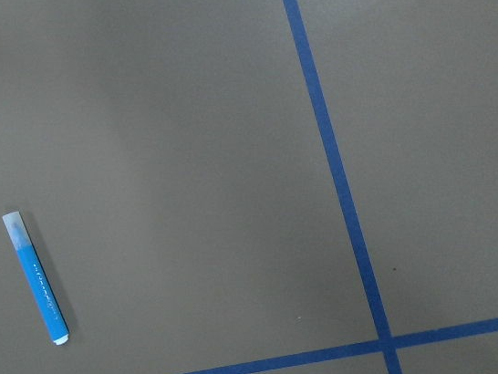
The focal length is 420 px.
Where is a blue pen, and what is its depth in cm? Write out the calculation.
Location: (44, 296)
Endpoints: (10, 213), (63, 343)
Apparent size = √((63 - 10)² + (343 - 213)²) = 140 px
Actual size ≈ 13.3 cm
Distance = focal length × actual size / apparent size = 420 × 13.3 / 140 = 39.9 cm
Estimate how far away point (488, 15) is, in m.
0.30
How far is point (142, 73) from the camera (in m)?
0.37
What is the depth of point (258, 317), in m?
0.36
